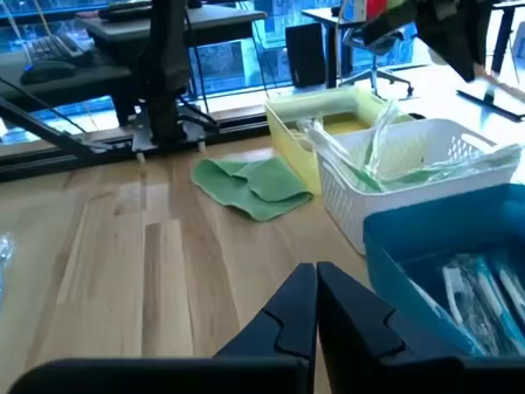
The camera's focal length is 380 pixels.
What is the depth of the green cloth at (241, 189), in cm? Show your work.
True size: about 15.0 cm
Endpoints: (203, 190), (305, 188)
Size in the image = sqrt((305 - 203)^2 + (190 - 188)^2) = 102 px
Depth = focal length * true size / size in the image = 380 * 15.0 / 102 = 55.9 cm
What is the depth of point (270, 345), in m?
0.061
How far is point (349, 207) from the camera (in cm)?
39.4
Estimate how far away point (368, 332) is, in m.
0.065
